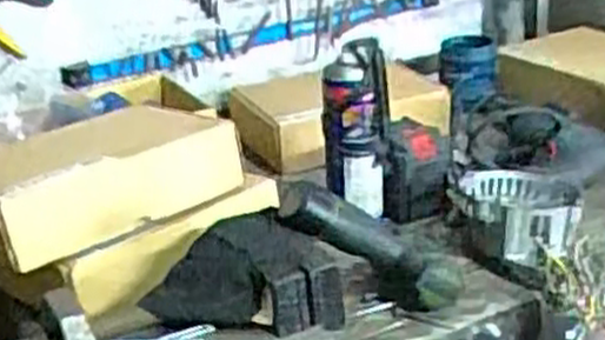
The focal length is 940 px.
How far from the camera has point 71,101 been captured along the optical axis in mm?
1277

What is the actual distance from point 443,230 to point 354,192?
11.6cm

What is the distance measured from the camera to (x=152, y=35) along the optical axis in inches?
56.18

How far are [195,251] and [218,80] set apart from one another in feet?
2.130

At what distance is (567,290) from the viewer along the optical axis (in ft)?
2.883

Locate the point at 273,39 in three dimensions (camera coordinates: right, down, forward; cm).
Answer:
(-4.5, -20.6, 151.2)

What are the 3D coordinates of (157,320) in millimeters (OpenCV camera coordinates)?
(-133, 139, 866)

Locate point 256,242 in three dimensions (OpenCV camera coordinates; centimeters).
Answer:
(-4.3, 6.9, 88.2)

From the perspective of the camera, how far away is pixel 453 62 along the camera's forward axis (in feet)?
5.061

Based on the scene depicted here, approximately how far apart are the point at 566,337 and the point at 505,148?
411mm

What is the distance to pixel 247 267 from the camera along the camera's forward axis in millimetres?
870

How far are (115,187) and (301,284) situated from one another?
235mm

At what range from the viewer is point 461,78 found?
59.38 inches

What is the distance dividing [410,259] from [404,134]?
0.206 meters

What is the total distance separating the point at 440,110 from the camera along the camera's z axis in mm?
1377

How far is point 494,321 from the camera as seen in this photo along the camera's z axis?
929 mm

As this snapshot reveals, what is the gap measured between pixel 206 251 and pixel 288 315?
0.323 ft

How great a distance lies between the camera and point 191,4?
1442 mm
